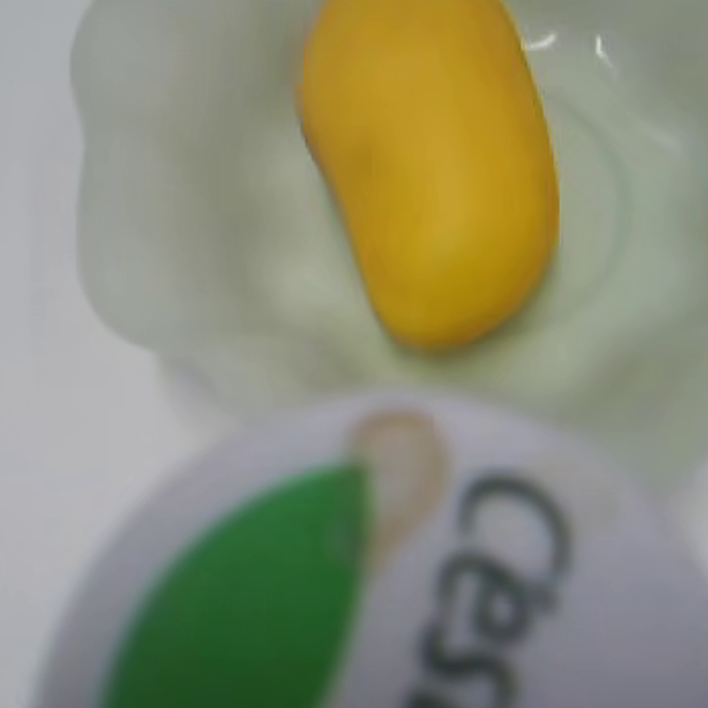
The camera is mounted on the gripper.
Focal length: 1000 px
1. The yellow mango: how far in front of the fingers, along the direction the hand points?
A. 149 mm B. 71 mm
A. 149 mm
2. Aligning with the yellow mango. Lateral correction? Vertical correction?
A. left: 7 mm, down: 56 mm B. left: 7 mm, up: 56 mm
B. left: 7 mm, up: 56 mm
